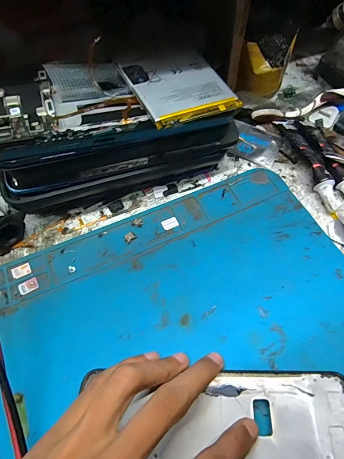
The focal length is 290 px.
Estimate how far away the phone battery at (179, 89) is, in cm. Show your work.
Opposite edges: (117, 64), (242, 106)
Actual size ≈ 8.9 cm
Size in pixels = √((242 - 117)² + (106 - 64)²) = 132 px
Depth = focal length · actual size / size in pixels = 290 · 8.9 / 132 = 19.6 cm
